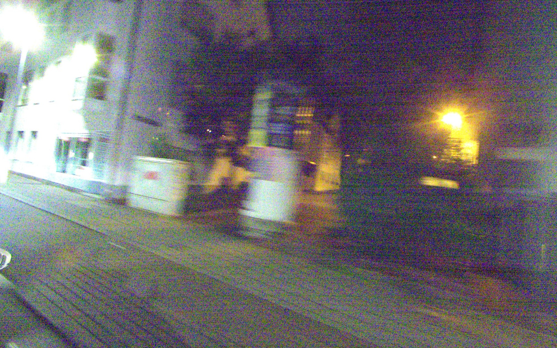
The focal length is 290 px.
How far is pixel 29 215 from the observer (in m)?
6.65

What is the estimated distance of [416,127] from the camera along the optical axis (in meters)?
6.19

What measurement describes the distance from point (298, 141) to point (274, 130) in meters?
0.72

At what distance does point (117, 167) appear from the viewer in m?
9.85

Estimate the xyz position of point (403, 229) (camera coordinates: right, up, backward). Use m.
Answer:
(2.39, -0.89, -5.52)

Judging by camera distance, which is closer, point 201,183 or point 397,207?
point 397,207

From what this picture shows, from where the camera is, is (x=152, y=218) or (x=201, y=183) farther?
(x=201, y=183)

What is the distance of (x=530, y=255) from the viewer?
176 inches

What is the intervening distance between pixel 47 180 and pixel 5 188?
304 cm

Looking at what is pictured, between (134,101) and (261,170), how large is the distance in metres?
5.72

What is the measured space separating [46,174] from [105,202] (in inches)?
225

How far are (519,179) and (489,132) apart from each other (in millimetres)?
4025

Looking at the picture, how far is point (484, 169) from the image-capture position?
30.3 ft

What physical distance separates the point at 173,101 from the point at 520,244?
38.0ft

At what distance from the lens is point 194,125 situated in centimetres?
1186

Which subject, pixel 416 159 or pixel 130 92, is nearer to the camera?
pixel 416 159

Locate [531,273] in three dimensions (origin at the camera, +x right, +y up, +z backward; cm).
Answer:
(383, -135, -435)

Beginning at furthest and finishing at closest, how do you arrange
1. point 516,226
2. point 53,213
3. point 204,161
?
1. point 204,161
2. point 53,213
3. point 516,226

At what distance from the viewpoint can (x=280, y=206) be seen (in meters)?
7.55

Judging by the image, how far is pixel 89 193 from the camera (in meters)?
10.9

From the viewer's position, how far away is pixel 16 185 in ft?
37.0

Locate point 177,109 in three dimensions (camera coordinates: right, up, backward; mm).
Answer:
(-4225, 2854, -11773)

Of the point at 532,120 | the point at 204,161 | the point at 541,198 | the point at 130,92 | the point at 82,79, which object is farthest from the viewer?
the point at 204,161
